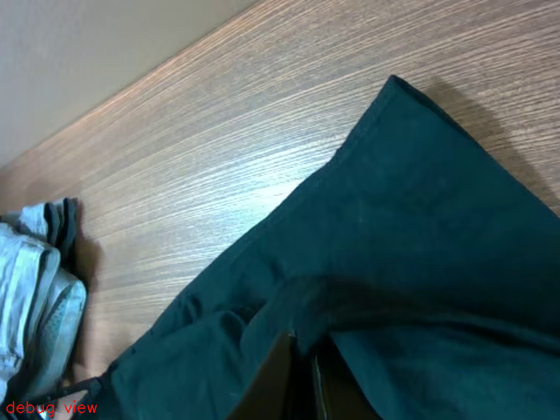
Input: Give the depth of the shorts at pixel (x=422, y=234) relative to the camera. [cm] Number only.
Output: 21.6
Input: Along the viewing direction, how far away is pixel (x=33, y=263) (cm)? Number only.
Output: 46.1
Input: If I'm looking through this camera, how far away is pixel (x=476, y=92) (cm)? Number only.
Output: 21.5
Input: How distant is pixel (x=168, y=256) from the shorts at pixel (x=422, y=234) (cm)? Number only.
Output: 26.8
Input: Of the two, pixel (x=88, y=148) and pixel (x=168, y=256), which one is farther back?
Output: pixel (x=88, y=148)
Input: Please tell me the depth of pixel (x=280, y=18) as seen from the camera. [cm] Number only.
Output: 31.8
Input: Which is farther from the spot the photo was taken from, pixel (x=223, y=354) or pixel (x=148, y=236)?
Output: pixel (x=148, y=236)
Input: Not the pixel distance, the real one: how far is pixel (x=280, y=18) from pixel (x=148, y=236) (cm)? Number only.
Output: 25.9
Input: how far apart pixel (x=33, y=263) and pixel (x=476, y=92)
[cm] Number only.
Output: 49.0
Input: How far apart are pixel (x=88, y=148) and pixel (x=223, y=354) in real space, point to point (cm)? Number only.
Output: 37.4
